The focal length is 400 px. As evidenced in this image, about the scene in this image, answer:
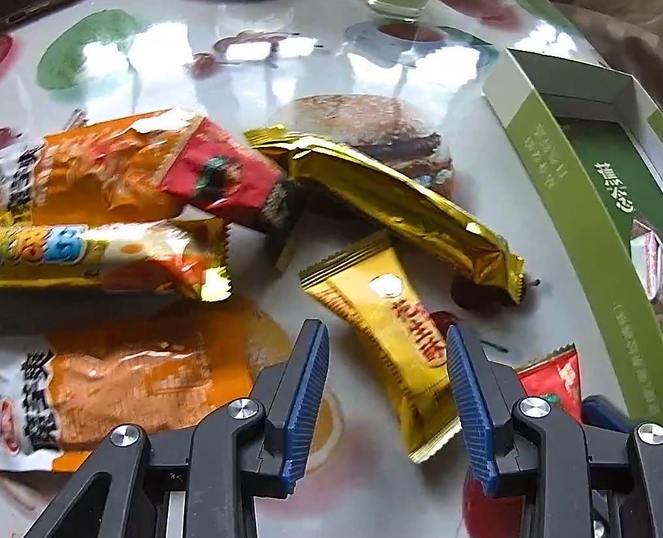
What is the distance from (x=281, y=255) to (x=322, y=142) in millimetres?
50

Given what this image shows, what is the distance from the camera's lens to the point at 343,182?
6.35 inches

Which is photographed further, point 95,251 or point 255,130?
point 255,130

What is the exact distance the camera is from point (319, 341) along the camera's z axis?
0.366 ft

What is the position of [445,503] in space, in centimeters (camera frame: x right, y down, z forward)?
(3.9, 8.9, 12.8)

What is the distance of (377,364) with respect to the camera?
0.457ft

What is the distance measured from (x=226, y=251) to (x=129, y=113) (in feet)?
0.348

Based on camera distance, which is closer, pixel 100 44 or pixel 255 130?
pixel 255 130

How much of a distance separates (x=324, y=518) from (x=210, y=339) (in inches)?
2.96

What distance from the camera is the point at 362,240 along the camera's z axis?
0.157 metres

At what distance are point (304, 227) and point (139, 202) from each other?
0.224 ft

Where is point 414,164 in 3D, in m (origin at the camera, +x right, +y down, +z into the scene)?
(0.041, -0.052, 0.193)

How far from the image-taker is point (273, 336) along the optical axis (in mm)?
147

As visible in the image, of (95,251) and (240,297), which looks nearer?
(95,251)

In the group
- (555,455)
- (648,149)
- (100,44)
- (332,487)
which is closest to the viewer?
(555,455)

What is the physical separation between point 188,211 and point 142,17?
185 millimetres

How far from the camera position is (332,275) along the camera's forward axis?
0.482 feet

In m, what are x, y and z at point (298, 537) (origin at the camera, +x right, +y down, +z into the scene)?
(-0.014, 0.094, 0.118)

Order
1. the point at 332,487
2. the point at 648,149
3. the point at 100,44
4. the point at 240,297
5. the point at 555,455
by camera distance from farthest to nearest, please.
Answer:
the point at 648,149 > the point at 100,44 > the point at 240,297 > the point at 332,487 > the point at 555,455

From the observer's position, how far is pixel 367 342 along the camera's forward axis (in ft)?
0.451

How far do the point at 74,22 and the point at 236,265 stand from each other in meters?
0.239

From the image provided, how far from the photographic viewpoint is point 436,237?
6.20 inches

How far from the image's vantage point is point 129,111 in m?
0.181
